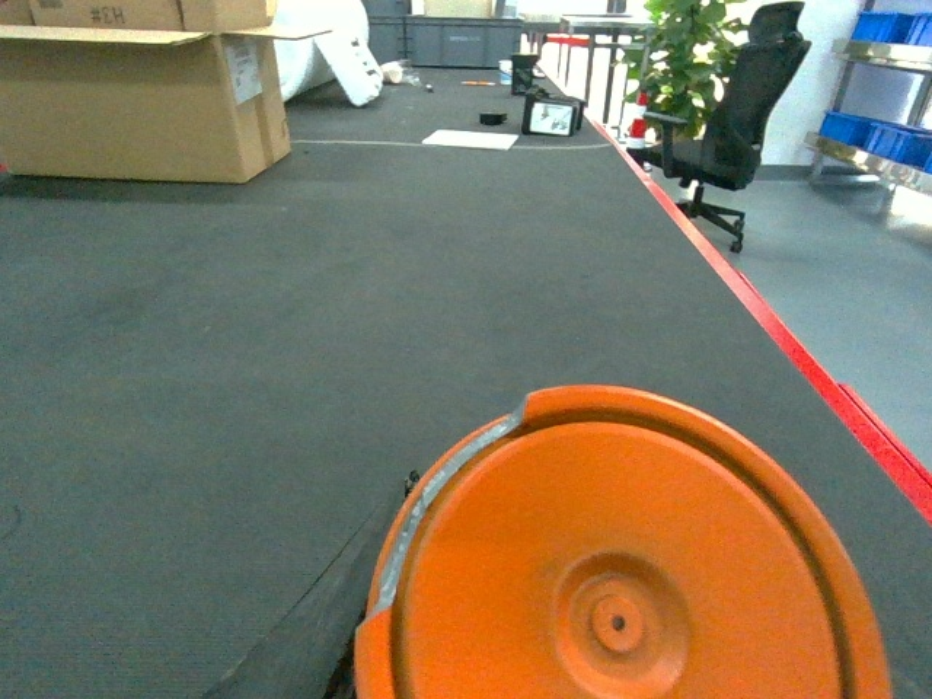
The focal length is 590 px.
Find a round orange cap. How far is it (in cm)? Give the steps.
Location: (626, 570)
Opposite edges: (383, 541), (840, 541)
Size in the image = 840 - 383 = 457 px
Physical size ~ 5.4 cm
Distance from the camera = focal length * physical size / size in the image = 590 * 5.4 / 457 = 7.0 cm
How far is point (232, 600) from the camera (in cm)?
35.5
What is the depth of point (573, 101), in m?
1.434
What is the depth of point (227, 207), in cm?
97.9
